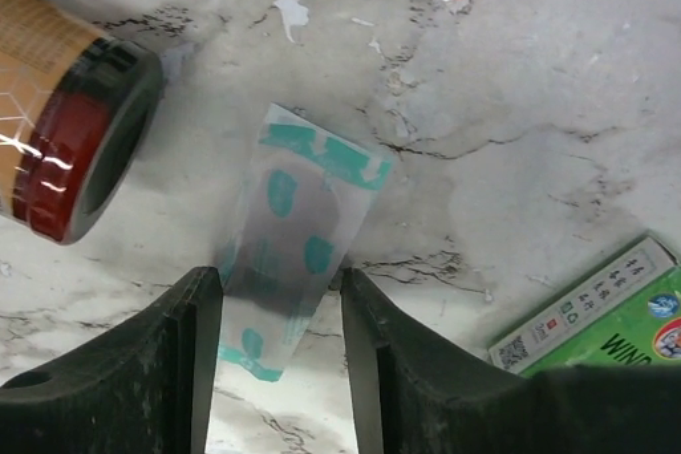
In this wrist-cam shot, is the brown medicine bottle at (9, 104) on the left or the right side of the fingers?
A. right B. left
B
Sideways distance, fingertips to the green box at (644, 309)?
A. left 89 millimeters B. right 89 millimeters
B
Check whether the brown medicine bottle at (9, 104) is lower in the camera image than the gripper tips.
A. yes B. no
B
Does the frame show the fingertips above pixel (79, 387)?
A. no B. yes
B
